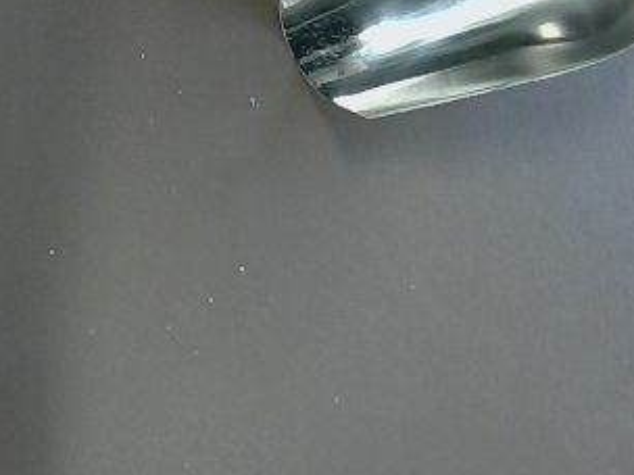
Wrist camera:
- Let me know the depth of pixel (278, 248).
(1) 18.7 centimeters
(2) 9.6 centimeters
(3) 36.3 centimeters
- 3
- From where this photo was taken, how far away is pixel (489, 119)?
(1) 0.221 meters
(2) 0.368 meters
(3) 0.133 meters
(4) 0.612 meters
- 2
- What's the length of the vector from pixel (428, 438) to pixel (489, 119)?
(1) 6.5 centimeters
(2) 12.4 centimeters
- 2
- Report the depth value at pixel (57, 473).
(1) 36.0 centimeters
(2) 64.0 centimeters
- 1
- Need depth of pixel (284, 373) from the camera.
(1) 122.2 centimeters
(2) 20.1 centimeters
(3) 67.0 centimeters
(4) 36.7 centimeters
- 4
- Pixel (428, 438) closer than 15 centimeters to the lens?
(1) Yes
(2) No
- 2
